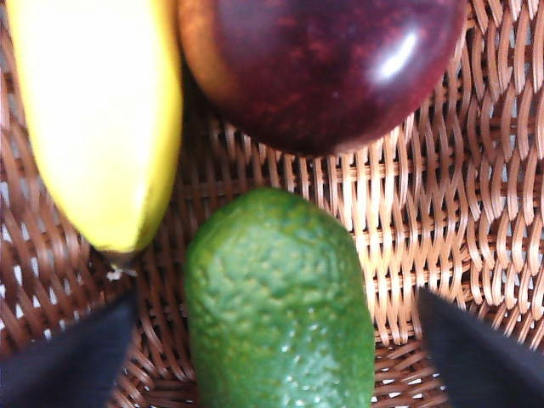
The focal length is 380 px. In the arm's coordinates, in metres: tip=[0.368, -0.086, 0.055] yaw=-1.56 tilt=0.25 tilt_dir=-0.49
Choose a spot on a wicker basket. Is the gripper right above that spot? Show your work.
Wicker basket: pixel (442, 212)
Going straight down, the gripper lands at: (281, 297)
Gap right in the picture ~ 0.067 m
Gap up in the picture ~ 0.021 m
Picture right, in the arm's axes = (cos(yaw), sin(yaw)) = (cos(-1.56), sin(-1.56)) = (0.011, -1.000)
Picture up, in the arm's axes = (-sin(yaw), cos(yaw)) = (1.000, 0.011)
Move = gap right * picture right + gap up * picture up = 0.067 * (0.011, -1.000) + 0.021 * (1.000, 0.011) = (0.022, -0.067) m
Target = tip + move = (0.368, -0.086) + (0.022, -0.067) = (0.390, -0.153) m
Length of the move = sqrt(0.022**2 + (-0.067)**2) = 0.071 m
Lined up (within 0.02 m)? 0.071 >= 0.02, so no
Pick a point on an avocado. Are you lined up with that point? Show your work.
Avocado: pixel (277, 306)
Going straight down, the gripper lands at: (281, 297)
Gap right in the picture ~ -0.005 m
Gap up in the picture ~ 0.010 m (measured in the arm's xy plane; from this camera angle, the point appears below the landing spot)
Picture right, in the arm's axes = (cos(yaw), sin(yaw)) = (cos(-1.56), sin(-1.56)) = (0.011, -1.000)
Picture up, in the arm's axes = (-sin(yaw), cos(yaw)) = (1.000, 0.011)
Move = gap right * picture right + gap up * picture up = -0.005 * (0.011, -1.000) + 0.010 * (1.000, 0.011) = (0.010, 0.005) m
Target = tip + move = (0.368, -0.086) + (0.010, 0.005) = (0.378, -0.081) m
Length of the move = sqrt(0.010**2 + 0.005**2) = 0.011 m
Lined up (within 0.02 m)? 0.011 < 0.02, so yes
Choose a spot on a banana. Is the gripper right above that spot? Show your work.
Banana: pixel (103, 118)
Going straight down, the gripper lands at: (281, 297)
Gap right in the picture ~ -0.046 m
Gap up in the picture ~ 0.055 m
Picture right, in the arm's axes = (cos(yaw), sin(yaw)) = (cos(-1.56), sin(-1.56)) = (0.011, -1.000)
Picture up, in the arm's axes = (-sin(yaw), cos(yaw)) = (1.000, 0.011)
Move = gap right * picture right + gap up * picture up = -0.046 * (0.011, -1.000) + 0.055 * (1.000, 0.011) = (0.054, 0.047) m
Target = tip + move = (0.368, -0.086) + (0.054, 0.047) = (0.422, -0.039) m
Length of the move = sqrt(0.054**2 + 0.047**2) = 0.072 m
Lined up (within 0.02 m)? 0.072 >= 0.02, so no
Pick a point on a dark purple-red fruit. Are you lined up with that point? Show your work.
Dark purple-red fruit: pixel (323, 69)
Going straight down, the gripper lands at: (281, 297)
Gap right in the picture ~ 0.005 m
Gap up in the picture ~ 0.063 m
Picture right, in the arm's axes = (cos(yaw), sin(yaw)) = (cos(-1.56), sin(-1.56)) = (0.011, -1.000)
Picture up, in the arm's axes = (-sin(yaw), cos(yaw)) = (1.000, 0.011)
Move = gap right * picture right + gap up * picture up = 0.005 * (0.011, -1.000) + 0.063 * (1.000, 0.011) = (0.063, -0.004) m
Target = tip + move = (0.368, -0.086) + (0.063, -0.004) = (0.431, -0.090) m
Length of the move = sqrt(0.063**2 + (-0.004)**2) = 0.063 m
Lined up (within 0.02 m)? 0.063 >= 0.02, so no
